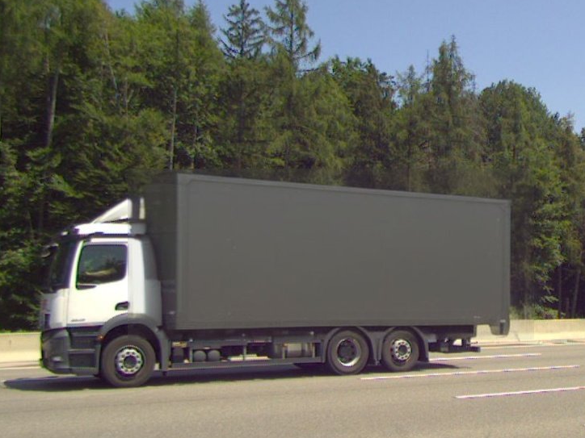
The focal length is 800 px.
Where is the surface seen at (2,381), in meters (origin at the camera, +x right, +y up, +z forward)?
(-5.50, -3.02, 16.28)

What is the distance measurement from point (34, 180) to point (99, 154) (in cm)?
416

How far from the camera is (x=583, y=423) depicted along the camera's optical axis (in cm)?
931

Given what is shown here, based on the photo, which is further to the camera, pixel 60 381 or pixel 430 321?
pixel 430 321

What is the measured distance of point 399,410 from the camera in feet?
35.6

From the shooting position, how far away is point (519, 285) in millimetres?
19070

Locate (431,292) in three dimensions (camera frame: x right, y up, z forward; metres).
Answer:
(3.24, -1.64, 18.22)

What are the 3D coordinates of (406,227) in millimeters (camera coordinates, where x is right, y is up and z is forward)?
(2637, -190, 18105)

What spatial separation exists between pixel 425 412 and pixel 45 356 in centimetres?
1418

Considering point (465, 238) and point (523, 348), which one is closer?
point (465, 238)

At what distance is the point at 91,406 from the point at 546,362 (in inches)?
417

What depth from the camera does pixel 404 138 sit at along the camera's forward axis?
196 feet

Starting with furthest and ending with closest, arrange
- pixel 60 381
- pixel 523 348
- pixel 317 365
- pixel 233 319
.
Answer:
pixel 523 348
pixel 317 365
pixel 233 319
pixel 60 381

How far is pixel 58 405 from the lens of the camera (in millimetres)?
12332

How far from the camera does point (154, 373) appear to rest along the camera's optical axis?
17.1 m

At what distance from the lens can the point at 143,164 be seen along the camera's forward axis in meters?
47.4

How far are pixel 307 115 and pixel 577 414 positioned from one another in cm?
4544

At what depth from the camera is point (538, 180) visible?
56.4 meters

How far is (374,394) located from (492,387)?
221 centimetres

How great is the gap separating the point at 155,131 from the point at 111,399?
1425 inches

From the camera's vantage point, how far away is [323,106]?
54.4 metres

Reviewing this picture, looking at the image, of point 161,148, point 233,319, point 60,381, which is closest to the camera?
point 60,381

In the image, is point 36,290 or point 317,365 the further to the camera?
point 36,290
